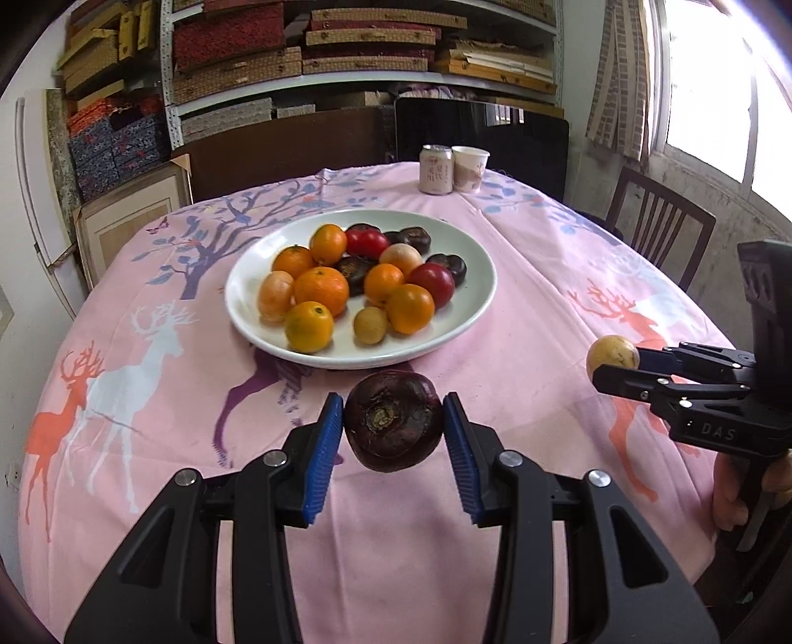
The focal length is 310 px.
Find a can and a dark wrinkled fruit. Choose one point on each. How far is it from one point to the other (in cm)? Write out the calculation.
Can: pixel (435, 157), depth ≈ 48.2 cm
Dark wrinkled fruit: pixel (391, 410), depth ≈ 11.7 cm
Difference across the image ≈ 34.3 cm
Depth difference = 48.2 - 11.7 = 36.5 cm
Total distance = √(difference across the image² + depth difference²) = √(34.3² + 36.5²) = 50.1 cm
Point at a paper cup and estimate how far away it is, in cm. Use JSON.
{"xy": [469, 159], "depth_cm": 48.8}
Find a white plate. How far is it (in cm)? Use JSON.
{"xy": [452, 244], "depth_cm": 32.8}
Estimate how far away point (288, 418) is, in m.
0.19
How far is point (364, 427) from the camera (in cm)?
11.7
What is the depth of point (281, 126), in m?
0.96
